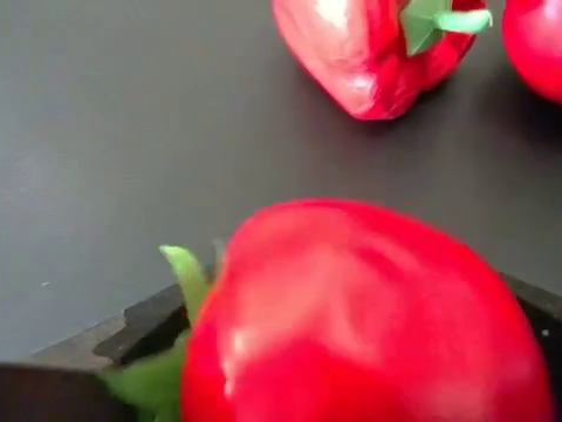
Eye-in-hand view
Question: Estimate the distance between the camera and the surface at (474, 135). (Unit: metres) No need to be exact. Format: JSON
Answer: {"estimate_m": 0.13}

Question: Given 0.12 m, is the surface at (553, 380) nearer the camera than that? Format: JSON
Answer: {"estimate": true}

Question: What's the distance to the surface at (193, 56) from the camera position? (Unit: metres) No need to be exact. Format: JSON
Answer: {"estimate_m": 0.18}

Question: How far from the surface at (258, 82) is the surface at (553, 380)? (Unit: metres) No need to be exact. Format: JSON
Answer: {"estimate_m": 0.14}

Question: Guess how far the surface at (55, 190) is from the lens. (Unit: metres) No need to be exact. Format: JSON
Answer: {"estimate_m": 0.15}

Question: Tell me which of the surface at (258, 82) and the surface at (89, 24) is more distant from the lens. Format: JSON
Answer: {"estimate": "surface at (89, 24)"}

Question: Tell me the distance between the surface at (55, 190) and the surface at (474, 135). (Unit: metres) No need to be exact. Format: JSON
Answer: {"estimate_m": 0.16}

